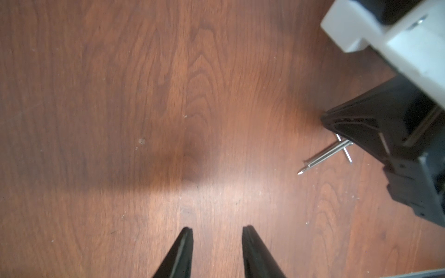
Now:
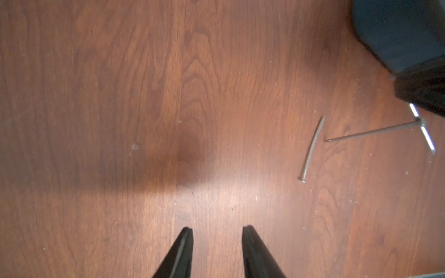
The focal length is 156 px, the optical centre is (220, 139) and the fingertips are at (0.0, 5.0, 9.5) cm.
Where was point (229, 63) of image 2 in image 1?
[234, 59]
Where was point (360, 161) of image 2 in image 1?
[362, 157]
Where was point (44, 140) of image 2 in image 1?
[53, 134]
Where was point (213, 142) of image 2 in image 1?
[218, 137]
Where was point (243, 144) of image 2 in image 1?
[247, 140]
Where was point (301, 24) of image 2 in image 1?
[304, 21]
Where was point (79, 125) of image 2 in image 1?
[87, 119]
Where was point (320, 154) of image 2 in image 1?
[323, 149]
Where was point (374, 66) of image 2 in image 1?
[376, 63]
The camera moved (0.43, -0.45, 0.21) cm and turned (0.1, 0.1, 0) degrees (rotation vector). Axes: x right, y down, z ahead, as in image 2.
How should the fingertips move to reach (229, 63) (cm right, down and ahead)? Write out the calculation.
Match in image 1: (234, 59)
Lens distortion: small
With the camera's turn undone = (234, 59) rotated by (-0.1, -0.1, 0) degrees = (234, 59)
Disparity in x = 234 - 229 = 5 px, too small to triangulate
Depth by eye ≈ 14.6 cm
Right of the camera ≈ 0.9 cm
Down from the camera ≈ -6.7 cm
Offset = (right, down, depth) - fingertips = (0.9, -6.7, 14.6) - (0.0, 5.0, 9.5) = (0.9, -11.7, 5.1) cm
Would the fingertips close on that exact spot? no
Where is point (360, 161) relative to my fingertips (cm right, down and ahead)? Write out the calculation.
Match in image 1: (362, 157)
Lens distortion: small
With the camera's turn undone = (362, 157) rotated by (-0.1, -0.1, 0) degrees = (362, 157)
Disparity in y = 157 - 161 = -4 px, too small to triangulate
Depth by eye ≈ 19.2 cm
Right of the camera ≈ 17.3 cm
Down from the camera ≈ 2.5 cm
Offset = (right, down, depth) - fingertips = (17.3, 2.5, 19.2) - (0.0, 5.0, 9.5) = (17.3, -2.5, 9.7) cm
Would the fingertips close on that exact spot? no
